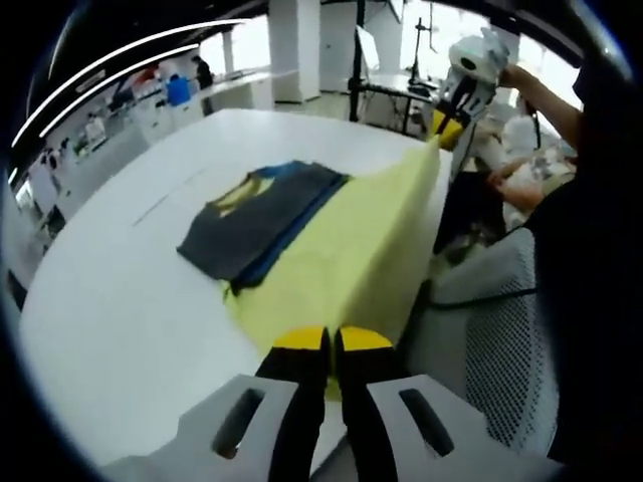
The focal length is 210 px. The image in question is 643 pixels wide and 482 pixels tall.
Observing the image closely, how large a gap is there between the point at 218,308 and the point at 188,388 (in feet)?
0.40

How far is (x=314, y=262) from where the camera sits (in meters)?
0.25

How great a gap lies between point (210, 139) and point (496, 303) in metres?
0.87

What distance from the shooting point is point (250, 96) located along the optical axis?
2366mm

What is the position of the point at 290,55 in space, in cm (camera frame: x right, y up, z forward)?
(-75.6, 347.5, 297.6)

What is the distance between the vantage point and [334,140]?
57.7 centimetres

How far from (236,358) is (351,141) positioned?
58.5 cm

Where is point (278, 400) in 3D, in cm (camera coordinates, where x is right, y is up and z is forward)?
(-1.6, -5.0, 5.0)

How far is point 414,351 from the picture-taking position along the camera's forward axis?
21.4 centimetres

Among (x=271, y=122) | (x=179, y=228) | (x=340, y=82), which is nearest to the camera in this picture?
(x=179, y=228)

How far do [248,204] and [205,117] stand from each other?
2.993 ft

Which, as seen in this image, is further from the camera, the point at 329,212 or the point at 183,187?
the point at 183,187

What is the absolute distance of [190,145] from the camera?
621 mm

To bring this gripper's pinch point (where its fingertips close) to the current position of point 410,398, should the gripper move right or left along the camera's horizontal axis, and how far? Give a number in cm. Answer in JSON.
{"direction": "right", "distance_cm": 2.9}

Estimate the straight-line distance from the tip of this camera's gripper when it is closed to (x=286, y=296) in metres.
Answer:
0.13

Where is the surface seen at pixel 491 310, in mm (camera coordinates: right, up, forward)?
(155, -72, 152)

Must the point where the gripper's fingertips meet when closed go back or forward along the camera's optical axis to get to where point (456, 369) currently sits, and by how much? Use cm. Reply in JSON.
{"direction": "forward", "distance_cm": 2.4}

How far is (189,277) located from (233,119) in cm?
79.3

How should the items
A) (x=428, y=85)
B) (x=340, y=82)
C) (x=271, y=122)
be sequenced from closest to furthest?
1. (x=271, y=122)
2. (x=428, y=85)
3. (x=340, y=82)

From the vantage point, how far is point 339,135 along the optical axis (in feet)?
1.98

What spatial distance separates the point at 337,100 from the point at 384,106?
89.49 inches

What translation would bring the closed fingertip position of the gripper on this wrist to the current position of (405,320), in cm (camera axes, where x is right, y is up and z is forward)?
(9.7, -5.6, 11.6)

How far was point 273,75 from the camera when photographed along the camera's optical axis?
8.400 feet

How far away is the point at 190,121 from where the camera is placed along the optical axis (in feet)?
5.65

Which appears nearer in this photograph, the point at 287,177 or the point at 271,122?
the point at 287,177

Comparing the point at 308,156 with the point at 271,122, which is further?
the point at 271,122

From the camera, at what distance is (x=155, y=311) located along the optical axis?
22.4cm
